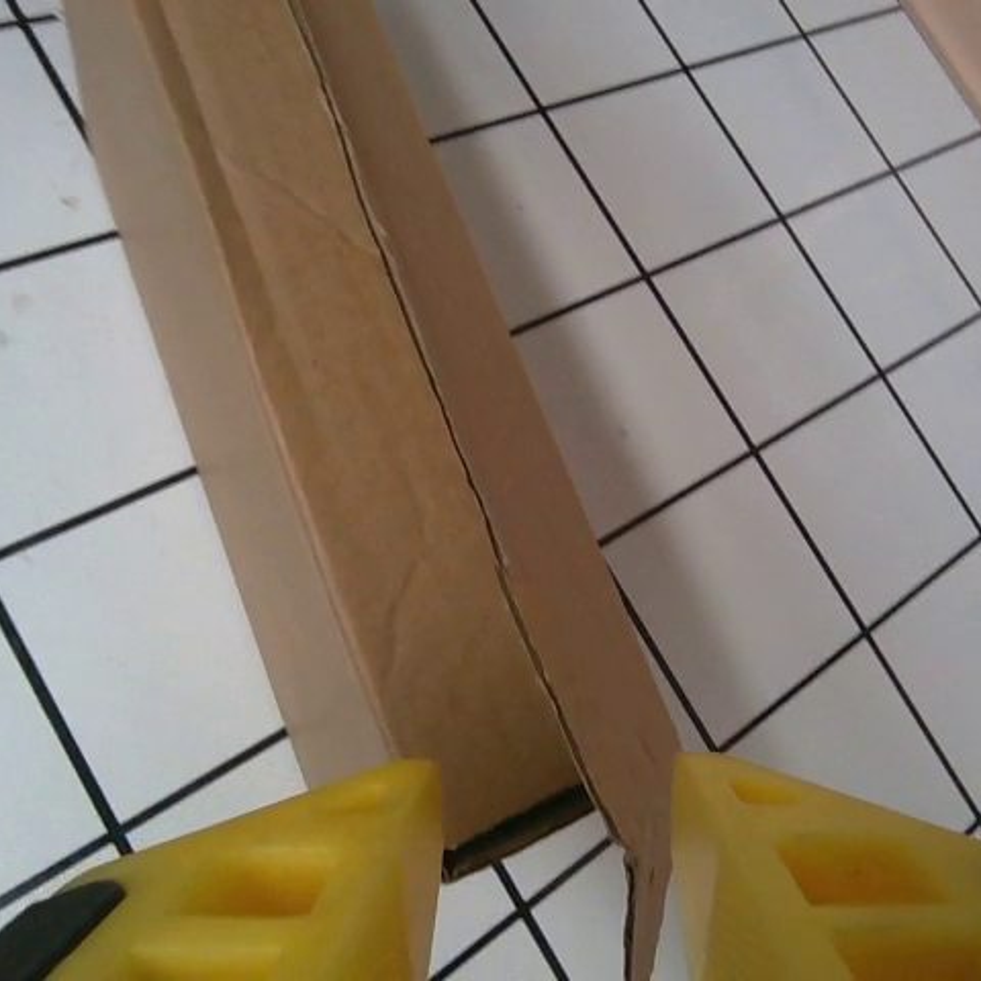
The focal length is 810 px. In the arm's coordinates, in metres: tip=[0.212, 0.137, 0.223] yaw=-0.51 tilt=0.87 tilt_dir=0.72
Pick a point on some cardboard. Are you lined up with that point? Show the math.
Cardboard: pixel (428, 591)
Spot straight below the gripper: (334, 790)
Error right in the image: about -0.003 m
Error up in the image: about 0.036 m
Image right, in the arm's axes = (cos(yaw), sin(yaw)) = (cos(-0.51), sin(-0.51)) = (0.873, -0.488)
Image up, in the arm's axes = (-sin(yaw), cos(yaw)) = (0.488, 0.873)
Move = error right * image right + error up * image up = -0.003 * (0.873, -0.488) + 0.036 * (0.488, 0.873) = (0.015, 0.033) m
Target = tip + move = (0.212, 0.137) + (0.015, 0.033) = (0.227, 0.170) m
Length of the move = sqrt(0.015^2 + 0.033^2) = 0.036 m
Lined up (within 0.02 m)? 0.036 >= 0.02, so no
